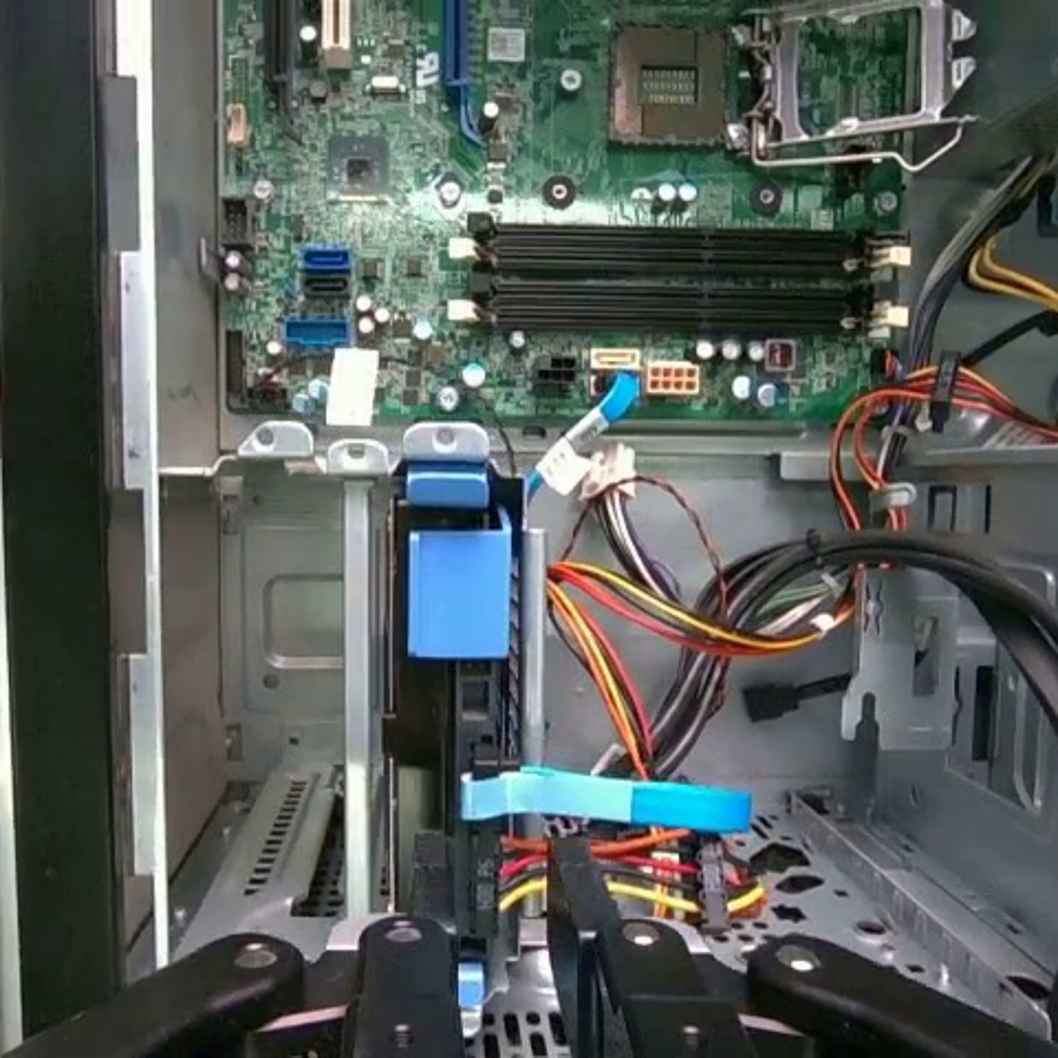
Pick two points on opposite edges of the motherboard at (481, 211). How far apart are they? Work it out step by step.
Actual size ≈ 24.2 cm
Edges: (221, 211), (900, 211)
Size in pixels = 900 - 221 = 679 px
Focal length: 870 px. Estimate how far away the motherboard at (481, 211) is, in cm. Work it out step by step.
Depth = focal length * actual size / size in pixels = 870 * 24.2 / 679 = 31.0 cm
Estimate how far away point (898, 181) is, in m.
0.31
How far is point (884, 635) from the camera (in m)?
0.28
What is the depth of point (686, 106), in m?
0.31
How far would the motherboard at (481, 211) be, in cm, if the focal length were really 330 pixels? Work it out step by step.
Depth = focal length * actual size / size in pixels = 330 * 24.2 / 679 = 11.8 cm
